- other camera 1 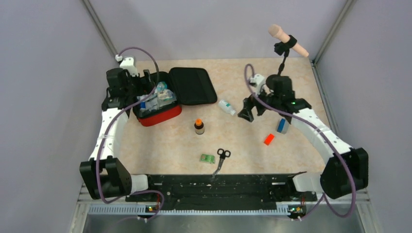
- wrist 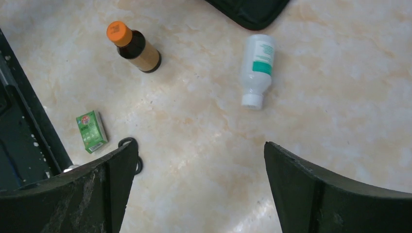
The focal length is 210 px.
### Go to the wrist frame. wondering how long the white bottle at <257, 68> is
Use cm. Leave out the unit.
10.2

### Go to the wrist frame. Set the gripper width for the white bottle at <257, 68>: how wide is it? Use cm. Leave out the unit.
3.9

